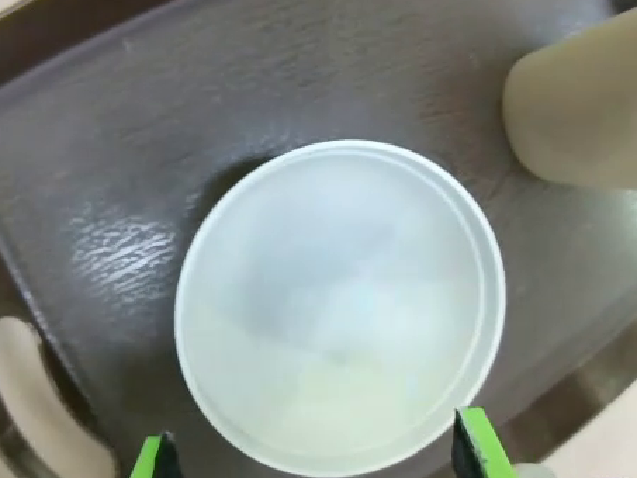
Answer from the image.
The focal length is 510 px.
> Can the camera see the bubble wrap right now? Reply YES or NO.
NO
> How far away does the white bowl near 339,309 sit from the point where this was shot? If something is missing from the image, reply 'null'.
Looking through the camera, the white bowl near 339,309 is about 8.0 in away.
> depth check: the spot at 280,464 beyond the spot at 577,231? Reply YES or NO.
NO
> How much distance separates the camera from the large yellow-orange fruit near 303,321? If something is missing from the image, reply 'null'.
null
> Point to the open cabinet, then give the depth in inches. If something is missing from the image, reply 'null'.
null
